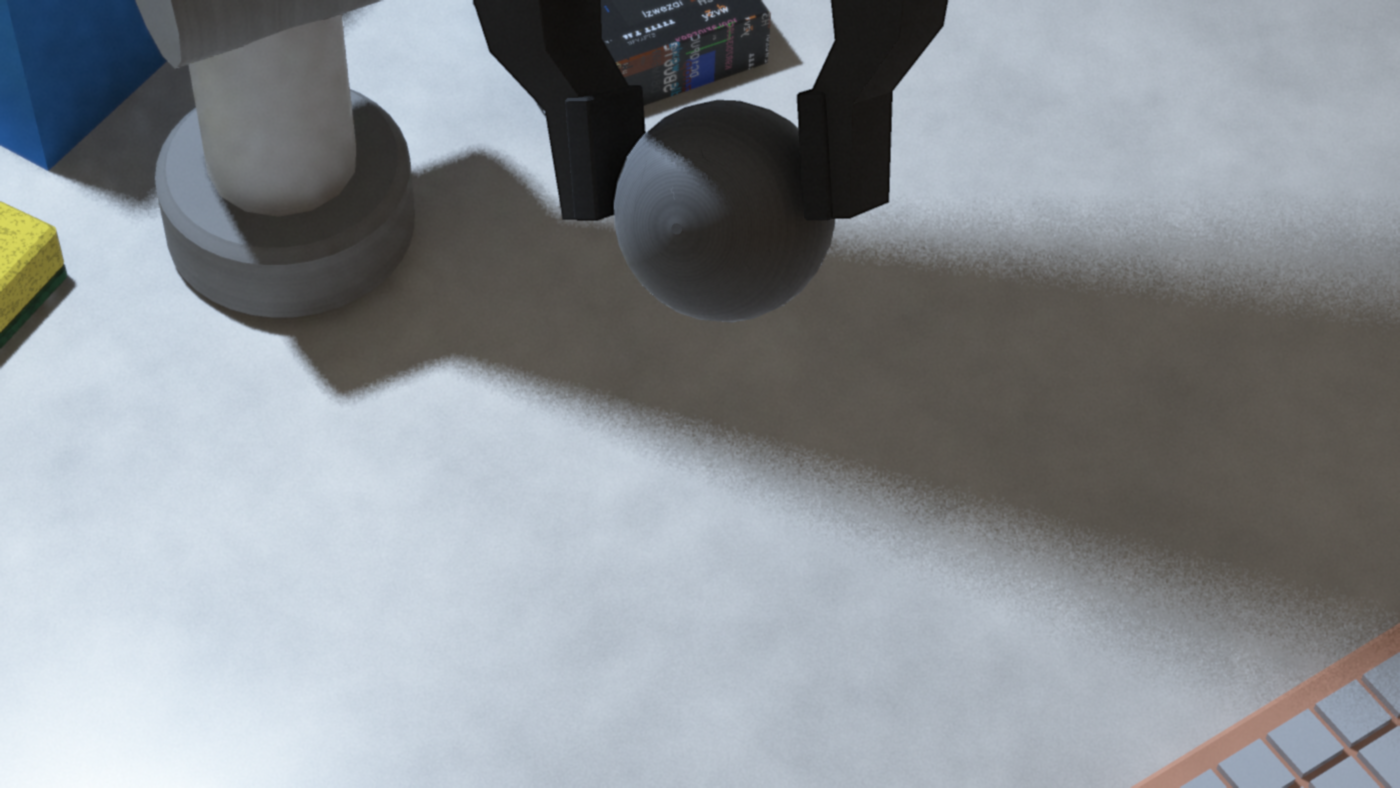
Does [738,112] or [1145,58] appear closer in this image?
[738,112]

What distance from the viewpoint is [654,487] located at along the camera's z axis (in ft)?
2.780

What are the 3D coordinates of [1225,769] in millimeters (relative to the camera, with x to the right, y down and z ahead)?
(154, 110, 771)

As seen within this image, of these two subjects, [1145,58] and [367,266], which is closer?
[367,266]

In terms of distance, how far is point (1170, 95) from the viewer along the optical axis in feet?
3.154

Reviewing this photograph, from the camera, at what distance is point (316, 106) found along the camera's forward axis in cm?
83.6

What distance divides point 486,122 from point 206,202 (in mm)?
119

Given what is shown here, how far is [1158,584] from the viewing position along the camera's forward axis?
0.830m

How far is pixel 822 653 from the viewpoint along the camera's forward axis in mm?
811

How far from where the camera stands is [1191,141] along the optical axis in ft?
3.109

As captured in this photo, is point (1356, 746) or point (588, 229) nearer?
point (1356, 746)

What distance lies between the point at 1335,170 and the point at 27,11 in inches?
17.98

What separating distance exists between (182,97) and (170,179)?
0.262 feet

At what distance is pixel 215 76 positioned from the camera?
2.693ft

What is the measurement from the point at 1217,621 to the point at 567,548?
8.06 inches

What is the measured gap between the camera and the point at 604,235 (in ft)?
2.992

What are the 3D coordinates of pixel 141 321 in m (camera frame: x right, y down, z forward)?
(-0.187, -0.024, 0.883)
